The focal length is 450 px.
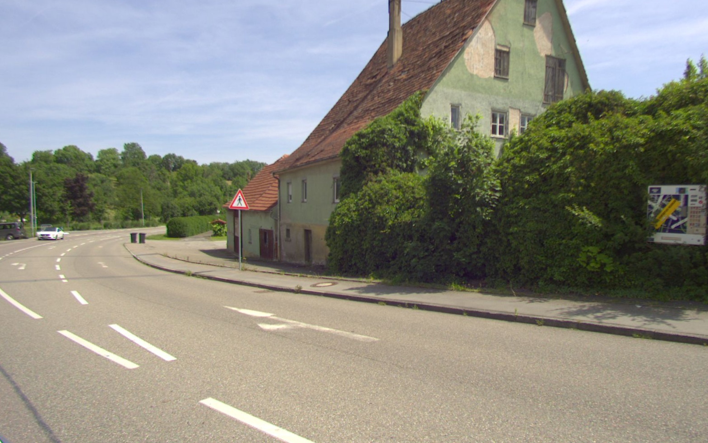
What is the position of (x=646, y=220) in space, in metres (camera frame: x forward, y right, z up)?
(8.43, 5.55, 0.02)

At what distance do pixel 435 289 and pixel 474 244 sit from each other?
144cm

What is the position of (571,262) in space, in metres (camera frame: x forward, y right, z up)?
(8.97, 4.39, -0.80)

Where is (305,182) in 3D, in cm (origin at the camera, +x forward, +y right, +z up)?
(2258, -243, 189)

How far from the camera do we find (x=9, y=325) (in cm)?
776

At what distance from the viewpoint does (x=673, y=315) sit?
6.78m

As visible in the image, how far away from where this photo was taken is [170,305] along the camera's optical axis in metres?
10.4

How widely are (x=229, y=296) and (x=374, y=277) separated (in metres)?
3.93

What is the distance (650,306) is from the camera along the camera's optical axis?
739cm

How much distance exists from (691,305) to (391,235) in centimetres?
727

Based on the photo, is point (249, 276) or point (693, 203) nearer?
point (693, 203)

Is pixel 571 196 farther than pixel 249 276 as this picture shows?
No

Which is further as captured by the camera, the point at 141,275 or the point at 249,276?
the point at 141,275

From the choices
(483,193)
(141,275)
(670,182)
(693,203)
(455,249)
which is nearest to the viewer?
(693,203)

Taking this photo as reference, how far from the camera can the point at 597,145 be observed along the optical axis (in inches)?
352

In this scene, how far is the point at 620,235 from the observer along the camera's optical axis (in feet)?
27.5

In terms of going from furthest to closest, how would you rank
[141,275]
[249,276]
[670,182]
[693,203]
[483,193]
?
[141,275]
[249,276]
[483,193]
[670,182]
[693,203]

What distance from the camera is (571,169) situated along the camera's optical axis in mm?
9088

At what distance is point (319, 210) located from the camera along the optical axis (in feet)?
67.7

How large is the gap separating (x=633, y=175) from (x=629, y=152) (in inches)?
18.1

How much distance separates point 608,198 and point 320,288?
7.14 metres

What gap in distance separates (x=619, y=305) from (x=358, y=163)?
9.36m

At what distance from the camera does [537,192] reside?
9.88m
